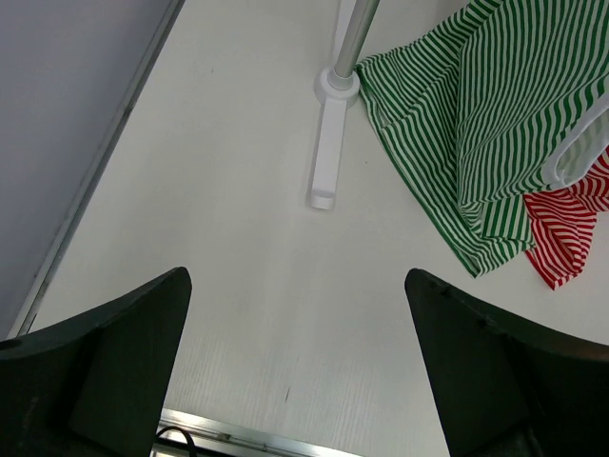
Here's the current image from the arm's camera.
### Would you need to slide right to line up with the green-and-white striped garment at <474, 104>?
Yes

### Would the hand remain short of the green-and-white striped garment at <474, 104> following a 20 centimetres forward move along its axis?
Yes

